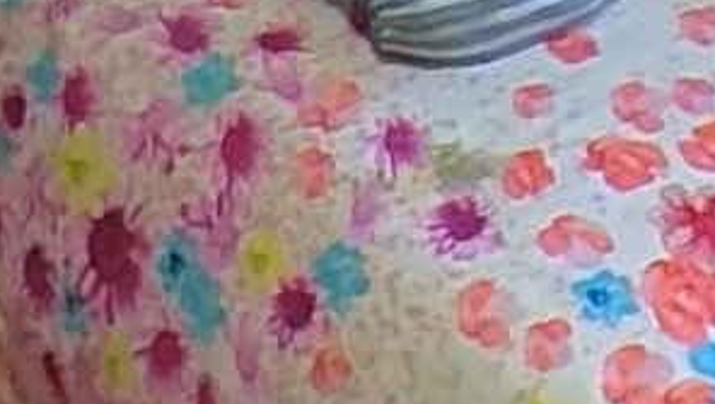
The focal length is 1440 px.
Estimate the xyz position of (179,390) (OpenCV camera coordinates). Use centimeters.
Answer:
(-7.8, 8.3, 63.3)

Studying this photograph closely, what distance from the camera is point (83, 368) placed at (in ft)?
2.284

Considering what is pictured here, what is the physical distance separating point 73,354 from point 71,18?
0.538ft

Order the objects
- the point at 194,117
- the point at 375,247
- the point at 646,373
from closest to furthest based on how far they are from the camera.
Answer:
1. the point at 646,373
2. the point at 375,247
3. the point at 194,117

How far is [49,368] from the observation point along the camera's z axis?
0.723 m

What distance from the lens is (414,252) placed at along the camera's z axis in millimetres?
574

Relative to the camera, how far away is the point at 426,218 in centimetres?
57.9

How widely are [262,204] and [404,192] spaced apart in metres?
0.064

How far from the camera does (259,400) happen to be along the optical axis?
59.8 cm

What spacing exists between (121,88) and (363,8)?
0.123m

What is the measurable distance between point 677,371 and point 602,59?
0.174 meters

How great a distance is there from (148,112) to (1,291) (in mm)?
158

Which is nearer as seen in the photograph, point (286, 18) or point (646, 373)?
point (646, 373)

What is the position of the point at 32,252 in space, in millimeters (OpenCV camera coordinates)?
(-160, 25, 709)

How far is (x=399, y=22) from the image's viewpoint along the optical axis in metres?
0.620

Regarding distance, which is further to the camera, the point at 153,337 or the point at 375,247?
the point at 153,337

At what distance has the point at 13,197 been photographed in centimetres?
72.7

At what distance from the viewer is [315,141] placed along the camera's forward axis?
61.1 centimetres

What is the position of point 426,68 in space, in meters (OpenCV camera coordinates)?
(0.030, -0.058, 0.622)

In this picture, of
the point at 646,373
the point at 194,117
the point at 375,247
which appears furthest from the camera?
the point at 194,117

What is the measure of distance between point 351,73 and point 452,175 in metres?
0.073

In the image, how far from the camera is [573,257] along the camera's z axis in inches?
22.05

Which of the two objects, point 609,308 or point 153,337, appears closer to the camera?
point 609,308
